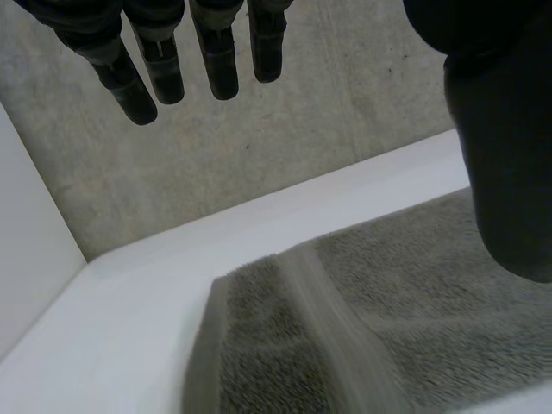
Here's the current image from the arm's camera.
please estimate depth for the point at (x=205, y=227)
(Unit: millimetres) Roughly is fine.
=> 598 millimetres
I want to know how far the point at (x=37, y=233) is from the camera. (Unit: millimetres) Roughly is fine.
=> 511 millimetres
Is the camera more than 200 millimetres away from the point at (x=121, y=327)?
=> Yes
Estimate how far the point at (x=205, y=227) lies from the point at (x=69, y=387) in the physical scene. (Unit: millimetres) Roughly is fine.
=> 336 millimetres
